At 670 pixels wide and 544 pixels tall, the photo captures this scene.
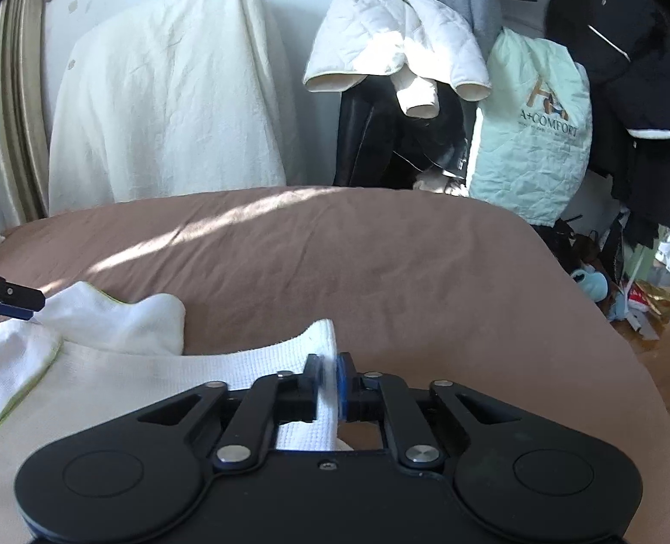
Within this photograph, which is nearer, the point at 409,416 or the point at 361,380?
the point at 409,416

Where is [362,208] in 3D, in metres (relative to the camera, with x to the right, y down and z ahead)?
(0.043, -0.100, 0.501)

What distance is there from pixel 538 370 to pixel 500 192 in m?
0.663

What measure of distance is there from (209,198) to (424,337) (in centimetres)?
46.6

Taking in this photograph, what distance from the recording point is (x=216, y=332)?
270mm

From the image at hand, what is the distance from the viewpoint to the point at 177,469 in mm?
47

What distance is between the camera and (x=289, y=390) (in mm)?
93

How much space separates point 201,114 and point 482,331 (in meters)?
0.780

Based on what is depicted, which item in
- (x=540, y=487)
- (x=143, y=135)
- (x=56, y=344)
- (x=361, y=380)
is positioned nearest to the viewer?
(x=540, y=487)

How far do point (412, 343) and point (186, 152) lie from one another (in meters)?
0.739

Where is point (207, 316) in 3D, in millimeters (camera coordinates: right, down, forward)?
(-122, 41, 287)

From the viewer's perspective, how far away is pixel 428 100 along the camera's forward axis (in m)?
0.626

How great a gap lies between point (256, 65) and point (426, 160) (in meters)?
0.540

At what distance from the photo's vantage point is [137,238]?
428 mm

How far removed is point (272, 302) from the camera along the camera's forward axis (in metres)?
0.307

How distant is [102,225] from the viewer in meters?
0.489

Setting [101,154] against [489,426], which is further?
[101,154]

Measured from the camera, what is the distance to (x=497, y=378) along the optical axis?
0.224 metres

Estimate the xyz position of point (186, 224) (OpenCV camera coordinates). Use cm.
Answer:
(-23.2, -7.6, 46.2)

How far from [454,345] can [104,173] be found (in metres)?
0.956

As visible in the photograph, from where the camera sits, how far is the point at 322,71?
0.621m

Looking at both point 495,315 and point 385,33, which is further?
point 385,33

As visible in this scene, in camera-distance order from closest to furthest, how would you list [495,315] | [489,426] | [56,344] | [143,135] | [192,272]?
[489,426] < [56,344] < [495,315] < [192,272] < [143,135]
